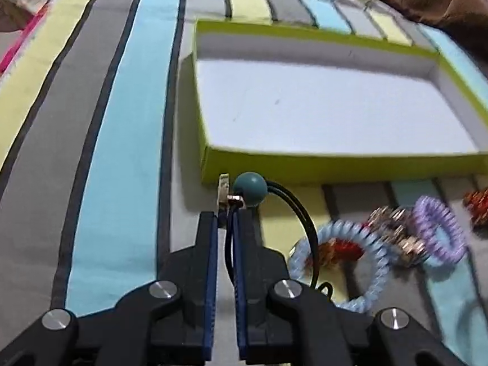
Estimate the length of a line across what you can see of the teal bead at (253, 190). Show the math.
True span ≈ 1.4 cm
Edge pixels: (238, 175), (263, 200)
Apparent span = sqrt((263 - 238)^2 + (200 - 175)^2) = 35 px
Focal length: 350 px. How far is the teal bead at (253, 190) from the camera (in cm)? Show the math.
Depth = focal length * true span / apparent span = 350 * 1.4 / 35 = 14.0 cm
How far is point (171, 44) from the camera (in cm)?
31.2
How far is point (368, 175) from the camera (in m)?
0.22
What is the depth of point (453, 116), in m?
0.31
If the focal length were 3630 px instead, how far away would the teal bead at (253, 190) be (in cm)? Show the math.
Depth = focal length * true span / apparent span = 3630 * 1.4 / 35 = 145.2 cm
